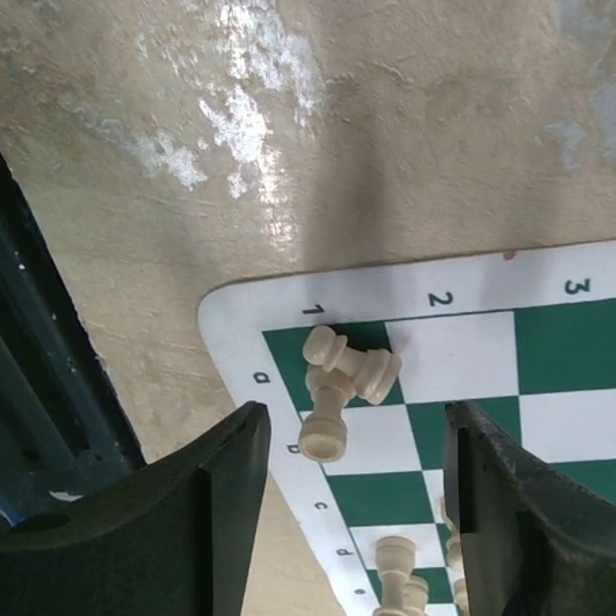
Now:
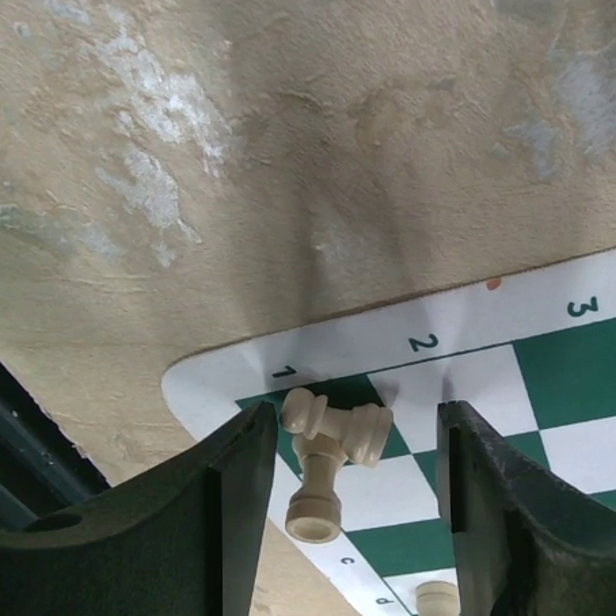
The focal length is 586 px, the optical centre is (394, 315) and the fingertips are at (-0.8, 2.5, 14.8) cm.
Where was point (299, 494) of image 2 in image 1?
[311, 417]
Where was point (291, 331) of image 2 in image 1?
[327, 273]
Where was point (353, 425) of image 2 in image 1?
[366, 365]
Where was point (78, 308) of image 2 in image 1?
[144, 224]
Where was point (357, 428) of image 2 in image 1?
[369, 368]
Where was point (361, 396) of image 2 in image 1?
[376, 341]
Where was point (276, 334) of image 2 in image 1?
[314, 274]
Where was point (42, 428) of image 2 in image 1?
[74, 335]
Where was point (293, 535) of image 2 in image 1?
[303, 452]
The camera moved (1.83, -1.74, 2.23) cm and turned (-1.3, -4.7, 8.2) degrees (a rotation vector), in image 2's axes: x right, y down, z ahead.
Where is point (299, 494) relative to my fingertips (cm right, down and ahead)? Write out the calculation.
In image 1: (311, 417)
Lens distortion: small
With the camera's turn undone = (311, 417) rotated by (1.3, 4.7, -8.2) degrees = (374, 410)
Parallax in y = 410 − 494 = -84 px
Pixels from centre = 410 − 315 = 95 px
Depth = (focal length × move down − pixels from centre × move ahead) ÷ parallax = (586 × (-1.74) − 95 × 2.23) ÷ (-84) = (-1019.64 − 211.85) ÷ (-84) = -1231.49 ÷ (-84) = 14.7 cm
Right of the camera = (x − centre x) × depth ÷ focal length = (299 − 394) × 14.7 ÷ 586 = -2.4 cm
Down from the camera = (y − centre y) × depth ÷ focal length = (494 − 315) × 14.7 ÷ 586 = 4.5 cm
From the fingertips = (right, down, depth) − fingertips = (-2.4, 4.5, 14.7) − (-0.8, 2.5, 14.8) = (-1.6, 2.0, -0.1) cm
Is that point where the fingertips would close? maybe
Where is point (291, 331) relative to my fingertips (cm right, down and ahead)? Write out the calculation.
In image 1: (327, 273)
Lens distortion: small
With the camera's turn undone = (327, 273) rotated by (1.3, 4.7, -8.2) degrees = (369, 266)
Parallax in x = 369 − 291 = 78 px
Pixels from centre = 369 − 394 = -25 px
Depth = (focal length × move right − pixels from centre × move ahead) ÷ parallax = (586 × 1.83 − (-25) × 2.23) ÷ 78 = (1072.38 − (-55.75)) ÷ 78 = 1128.13 ÷ 78 = 14.5 cm
Right of the camera = (x − centre x) × depth ÷ focal length = (291 − 394) × 14.5 ÷ 586 = -2.5 cm
Down from the camera = (y − centre y) × depth ÷ focal length = (331 − 315) × 14.5 ÷ 586 = 0.4 cm
From the fingertips = (right, down, depth) − fingertips = (-2.5, 0.4, 14.5) − (-0.8, 2.5, 14.8) = (-1.7, -2.1, -0.3) cm
Is that point where the fingertips would close? maybe
